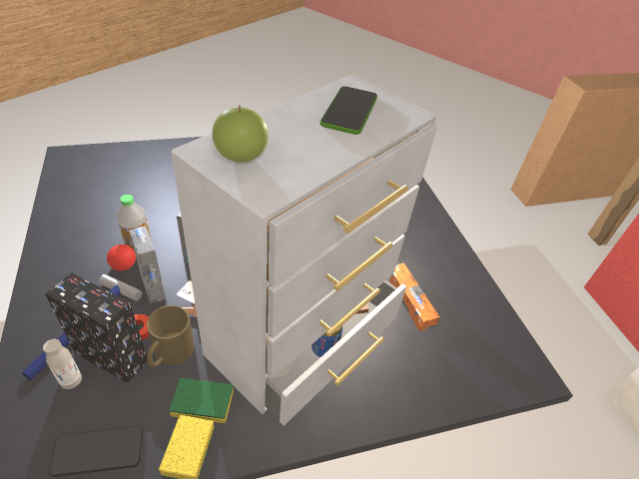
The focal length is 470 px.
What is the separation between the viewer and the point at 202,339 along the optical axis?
3.318 feet

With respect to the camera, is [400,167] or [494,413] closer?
[400,167]

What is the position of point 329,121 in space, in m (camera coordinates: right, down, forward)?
(0.017, -0.194, 0.767)

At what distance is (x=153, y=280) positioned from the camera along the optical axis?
1100mm

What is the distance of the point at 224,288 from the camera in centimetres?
79.1

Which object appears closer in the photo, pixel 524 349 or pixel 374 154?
pixel 374 154

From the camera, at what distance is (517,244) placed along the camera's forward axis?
2462 millimetres

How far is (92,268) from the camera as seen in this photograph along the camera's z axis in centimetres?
121.1

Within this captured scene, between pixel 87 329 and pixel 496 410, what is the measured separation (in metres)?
0.869

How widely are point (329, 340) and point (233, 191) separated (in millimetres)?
497

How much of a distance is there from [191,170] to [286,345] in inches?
14.16

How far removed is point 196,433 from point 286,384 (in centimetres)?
20.8

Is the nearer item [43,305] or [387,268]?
[387,268]

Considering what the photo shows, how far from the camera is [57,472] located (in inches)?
33.58

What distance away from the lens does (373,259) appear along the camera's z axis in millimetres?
843

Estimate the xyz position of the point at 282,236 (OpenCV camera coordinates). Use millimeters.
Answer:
(-50, -5, 628)

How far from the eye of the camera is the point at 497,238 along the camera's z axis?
8.164ft
